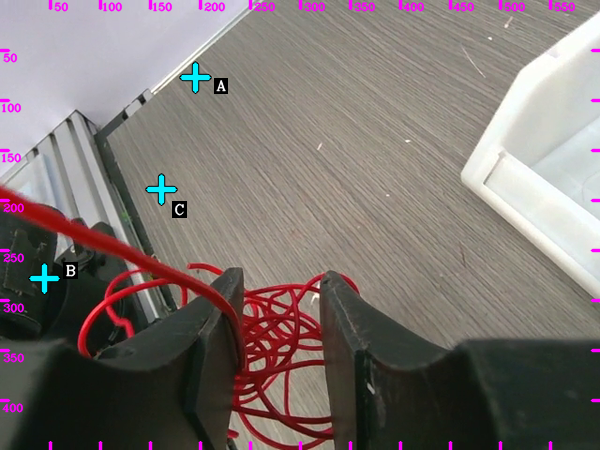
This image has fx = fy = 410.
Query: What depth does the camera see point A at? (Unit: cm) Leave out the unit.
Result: 44.1
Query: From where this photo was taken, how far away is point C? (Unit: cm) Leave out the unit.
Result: 38.4
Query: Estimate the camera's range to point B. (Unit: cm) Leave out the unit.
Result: 24.5
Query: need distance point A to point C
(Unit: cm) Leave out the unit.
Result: 14.1
